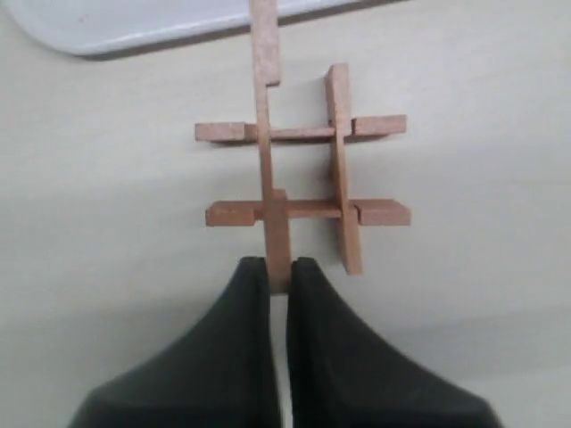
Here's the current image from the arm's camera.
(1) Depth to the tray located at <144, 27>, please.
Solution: 17.4 cm
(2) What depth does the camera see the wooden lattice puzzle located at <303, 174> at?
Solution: 18.1 cm
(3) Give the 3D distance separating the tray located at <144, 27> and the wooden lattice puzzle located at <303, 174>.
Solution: 8.6 cm
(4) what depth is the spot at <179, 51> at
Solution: 17.6 cm
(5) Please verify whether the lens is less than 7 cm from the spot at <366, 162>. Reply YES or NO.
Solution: NO
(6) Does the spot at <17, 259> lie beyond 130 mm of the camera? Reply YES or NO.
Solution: YES
